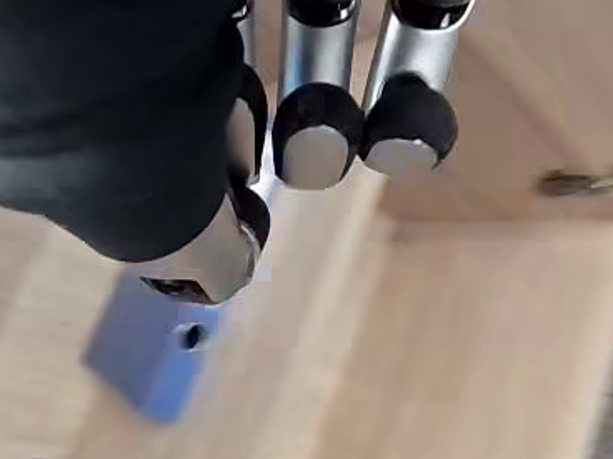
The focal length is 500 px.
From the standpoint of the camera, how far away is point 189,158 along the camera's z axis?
6.7cm

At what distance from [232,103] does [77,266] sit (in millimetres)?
540

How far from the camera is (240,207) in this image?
11.1 centimetres

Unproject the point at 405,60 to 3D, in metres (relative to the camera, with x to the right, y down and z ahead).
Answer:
(0.023, -0.040, 0.124)

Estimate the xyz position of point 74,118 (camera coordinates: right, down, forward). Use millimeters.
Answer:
(-26, -12, 53)

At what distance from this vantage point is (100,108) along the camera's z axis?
0.175ft

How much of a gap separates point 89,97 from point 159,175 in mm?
16

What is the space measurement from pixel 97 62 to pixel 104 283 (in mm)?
563

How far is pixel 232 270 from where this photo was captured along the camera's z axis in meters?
0.10

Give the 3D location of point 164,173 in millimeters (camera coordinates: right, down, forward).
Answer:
(-19, -8, 65)

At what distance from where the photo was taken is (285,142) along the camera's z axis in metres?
0.12

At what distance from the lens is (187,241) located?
82mm

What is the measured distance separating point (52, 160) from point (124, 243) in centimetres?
2.1

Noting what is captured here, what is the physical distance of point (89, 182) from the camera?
6.1cm

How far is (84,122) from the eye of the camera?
5.4cm

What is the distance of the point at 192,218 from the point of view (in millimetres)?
78
